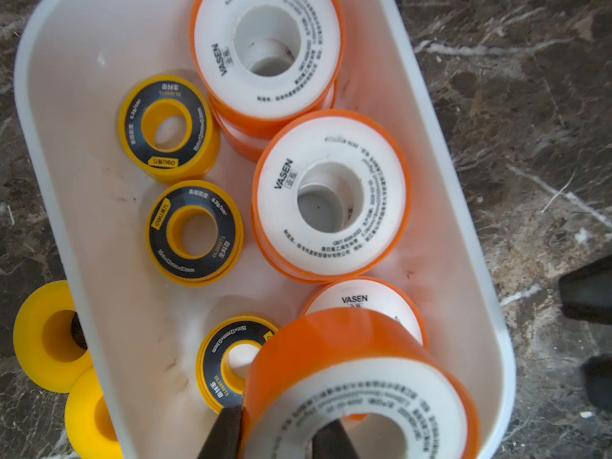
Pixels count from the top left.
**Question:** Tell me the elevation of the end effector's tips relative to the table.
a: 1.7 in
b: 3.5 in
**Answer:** b

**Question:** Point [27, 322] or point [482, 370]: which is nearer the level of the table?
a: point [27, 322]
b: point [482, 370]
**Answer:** a

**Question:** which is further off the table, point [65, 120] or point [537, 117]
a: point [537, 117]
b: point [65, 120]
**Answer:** b

